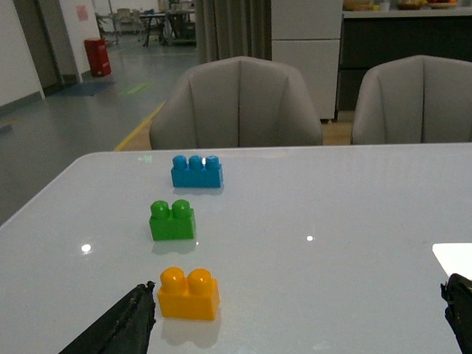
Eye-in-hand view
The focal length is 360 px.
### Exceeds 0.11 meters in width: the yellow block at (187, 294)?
Nope.

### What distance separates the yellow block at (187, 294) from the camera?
That's 0.398 meters.

